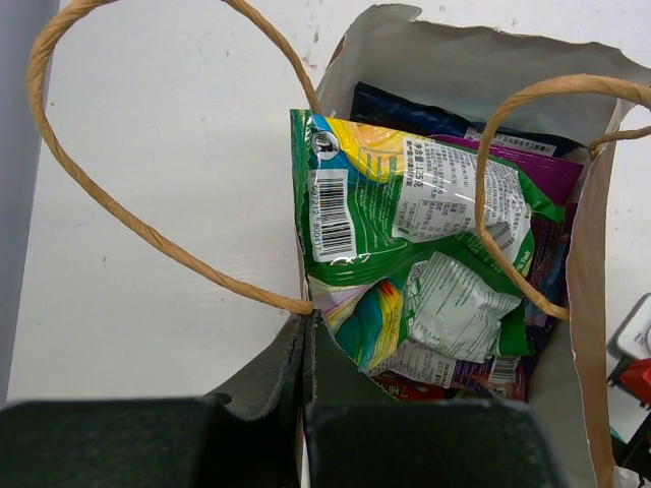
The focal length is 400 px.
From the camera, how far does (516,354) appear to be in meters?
0.226

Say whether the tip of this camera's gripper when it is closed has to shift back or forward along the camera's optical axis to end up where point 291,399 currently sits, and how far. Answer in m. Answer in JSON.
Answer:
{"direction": "back", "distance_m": 0.069}

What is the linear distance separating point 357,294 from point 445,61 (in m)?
0.134

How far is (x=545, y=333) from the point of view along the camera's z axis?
8.62 inches

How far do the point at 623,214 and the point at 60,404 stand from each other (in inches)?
20.94

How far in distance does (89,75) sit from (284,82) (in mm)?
227

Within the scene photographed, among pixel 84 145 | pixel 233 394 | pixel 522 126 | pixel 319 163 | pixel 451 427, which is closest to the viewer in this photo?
pixel 451 427

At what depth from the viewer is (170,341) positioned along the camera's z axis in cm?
39.3

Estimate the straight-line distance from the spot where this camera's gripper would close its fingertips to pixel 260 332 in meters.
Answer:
0.265

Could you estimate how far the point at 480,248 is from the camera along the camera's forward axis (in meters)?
0.189

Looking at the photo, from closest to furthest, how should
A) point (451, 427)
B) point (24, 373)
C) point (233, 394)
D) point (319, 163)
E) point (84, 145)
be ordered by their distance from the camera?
point (451, 427), point (233, 394), point (319, 163), point (24, 373), point (84, 145)

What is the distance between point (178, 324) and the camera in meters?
0.397

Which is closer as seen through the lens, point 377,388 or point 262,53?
point 377,388

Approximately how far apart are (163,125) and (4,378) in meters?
0.301

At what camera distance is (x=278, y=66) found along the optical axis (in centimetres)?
46.4

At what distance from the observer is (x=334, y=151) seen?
0.485 feet

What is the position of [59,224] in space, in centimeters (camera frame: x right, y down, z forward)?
(-28.9, -2.5, 41.6)

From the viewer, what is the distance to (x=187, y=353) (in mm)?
391

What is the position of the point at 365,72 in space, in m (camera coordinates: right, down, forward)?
(0.019, -0.097, 0.220)

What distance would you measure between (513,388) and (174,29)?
514 millimetres

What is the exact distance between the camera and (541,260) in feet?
0.695

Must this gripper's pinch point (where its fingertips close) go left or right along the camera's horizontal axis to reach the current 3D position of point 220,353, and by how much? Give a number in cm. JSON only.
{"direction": "left", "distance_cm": 10.3}

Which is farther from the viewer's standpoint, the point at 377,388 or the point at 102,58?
the point at 102,58

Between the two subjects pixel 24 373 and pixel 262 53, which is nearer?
pixel 24 373

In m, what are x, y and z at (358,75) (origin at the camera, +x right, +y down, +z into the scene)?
(0.015, -0.096, 0.222)

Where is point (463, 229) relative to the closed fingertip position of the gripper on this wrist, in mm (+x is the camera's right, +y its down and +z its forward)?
(66, -32, 26)

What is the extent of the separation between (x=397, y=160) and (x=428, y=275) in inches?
2.75
